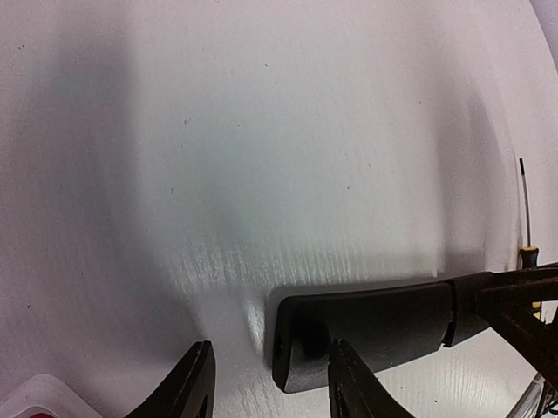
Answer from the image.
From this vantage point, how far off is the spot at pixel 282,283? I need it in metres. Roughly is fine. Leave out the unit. 0.11
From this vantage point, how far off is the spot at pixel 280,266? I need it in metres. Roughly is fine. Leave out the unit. 0.11
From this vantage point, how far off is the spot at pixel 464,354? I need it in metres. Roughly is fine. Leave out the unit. 0.16
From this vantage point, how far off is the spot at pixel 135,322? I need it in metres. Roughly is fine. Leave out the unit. 0.09
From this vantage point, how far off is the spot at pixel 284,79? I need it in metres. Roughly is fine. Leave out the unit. 0.11
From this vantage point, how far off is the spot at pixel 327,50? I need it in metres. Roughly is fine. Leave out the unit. 0.12
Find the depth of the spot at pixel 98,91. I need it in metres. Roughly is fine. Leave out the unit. 0.08
